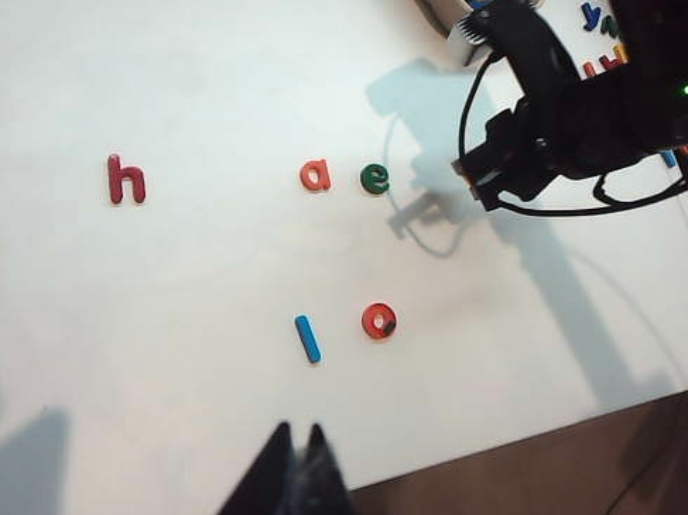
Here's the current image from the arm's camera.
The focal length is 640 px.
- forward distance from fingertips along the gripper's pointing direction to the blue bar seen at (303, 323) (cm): 26.2
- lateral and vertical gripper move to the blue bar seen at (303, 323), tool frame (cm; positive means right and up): (-3.1, -20.2)
